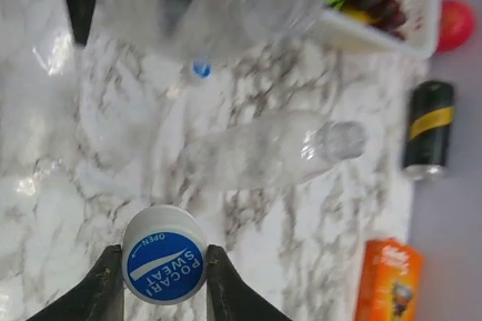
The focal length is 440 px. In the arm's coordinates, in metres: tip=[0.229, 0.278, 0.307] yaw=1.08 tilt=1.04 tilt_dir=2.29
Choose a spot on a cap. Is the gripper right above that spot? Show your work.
Cap: at (164, 242)
Where the gripper would land: (168, 257)
Gap right in the picture ≈ -0.007 m
Gap up in the picture ≈ 0.005 m
Picture right, in the arm's axes = (cos(yaw), sin(yaw)) = (cos(1.08), sin(1.08)) = (0.471, 0.882)
Picture up, in the arm's axes = (-sin(yaw), cos(yaw)) = (-0.882, 0.471)
Move = gap right × picture right + gap up × picture up = -0.007 × (0.471, 0.882) + 0.005 × (-0.882, 0.471) = (-0.008, -0.004) m
New position = tip + move = (0.229, 0.278) + (-0.008, -0.004) = (0.221, 0.274) m
Length of the move = √((-0.008)² + (-0.004)²) = 0.009 m
Lined up (within 0.02 m)? 0.009 < 0.02, so yes
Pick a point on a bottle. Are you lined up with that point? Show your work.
Bottle: at (280, 150)
Where the gripper would land: (168, 257)
Gap right in the picture ≈ 0.173 m
Gap up in the picture ≈ 0.072 m
Picture right, in the arm's axes = (cos(yaw), sin(yaw)) = (cos(1.08), sin(1.08)) = (0.471, 0.882)
Picture up, in the arm's axes = (-sin(yaw), cos(yaw)) = (-0.882, 0.471)
Move = gap right × picture right + gap up × picture up = 0.173 × (0.471, 0.882) + 0.072 × (-0.882, 0.471) = (0.018, 0.186) m
New position = tip + move = (0.229, 0.278) + (0.018, 0.186) = (0.247, 0.464) m
Length of the move = √(0.018² + 0.186²) = 0.187 m
Lined up (within 0.02 m)? 0.187 ≥ 0.02, so no
